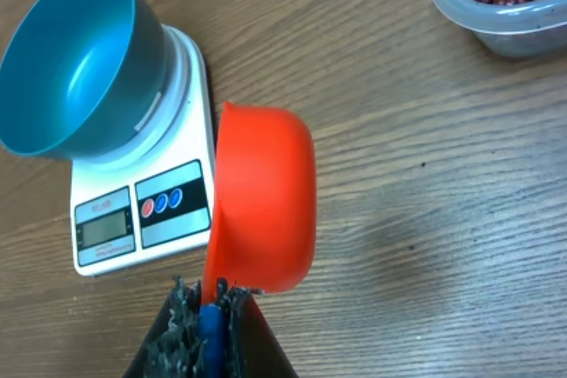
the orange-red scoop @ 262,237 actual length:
5.3 centimeters
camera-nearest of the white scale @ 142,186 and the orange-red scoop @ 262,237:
the orange-red scoop
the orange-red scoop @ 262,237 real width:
2.8 centimeters
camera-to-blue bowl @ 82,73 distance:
42.9 centimeters
